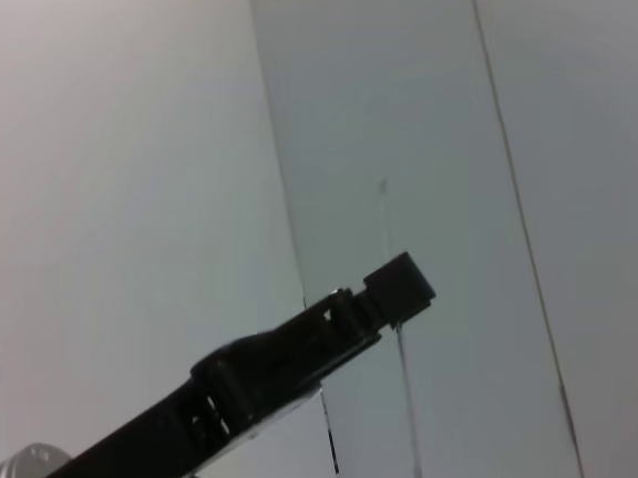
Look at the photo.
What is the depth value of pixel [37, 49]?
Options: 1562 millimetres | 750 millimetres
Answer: 750 millimetres
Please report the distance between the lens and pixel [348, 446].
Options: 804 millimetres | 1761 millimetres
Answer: 804 millimetres
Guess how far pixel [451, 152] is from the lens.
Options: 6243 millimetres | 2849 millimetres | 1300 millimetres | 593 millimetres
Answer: 593 millimetres
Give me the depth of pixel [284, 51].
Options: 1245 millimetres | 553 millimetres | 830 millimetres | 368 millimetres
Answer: 830 millimetres
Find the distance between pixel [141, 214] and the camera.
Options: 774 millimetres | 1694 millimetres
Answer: 774 millimetres
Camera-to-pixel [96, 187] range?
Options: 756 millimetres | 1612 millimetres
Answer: 756 millimetres
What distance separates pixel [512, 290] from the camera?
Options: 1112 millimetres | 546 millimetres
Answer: 546 millimetres
